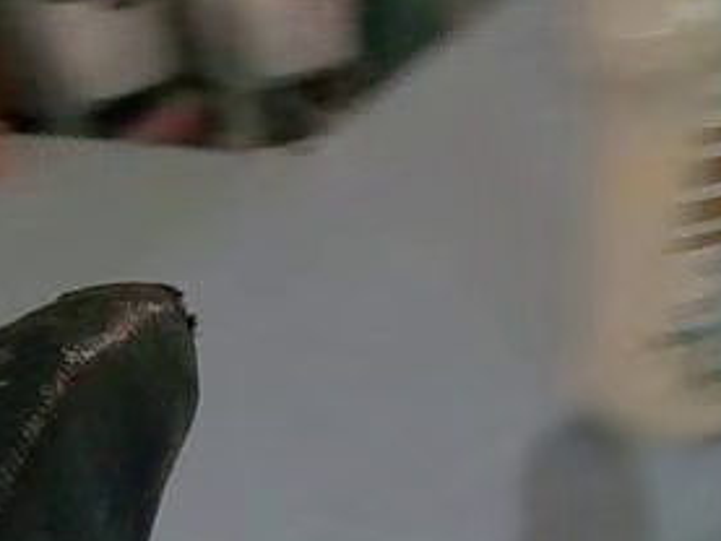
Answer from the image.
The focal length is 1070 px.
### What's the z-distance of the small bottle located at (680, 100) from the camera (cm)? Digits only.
20.8

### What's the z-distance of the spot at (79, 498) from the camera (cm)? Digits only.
7.7

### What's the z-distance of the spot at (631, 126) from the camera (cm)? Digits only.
20.7

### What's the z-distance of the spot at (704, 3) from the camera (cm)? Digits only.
20.4

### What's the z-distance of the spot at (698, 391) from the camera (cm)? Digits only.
23.5

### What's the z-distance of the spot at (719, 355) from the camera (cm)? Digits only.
23.5

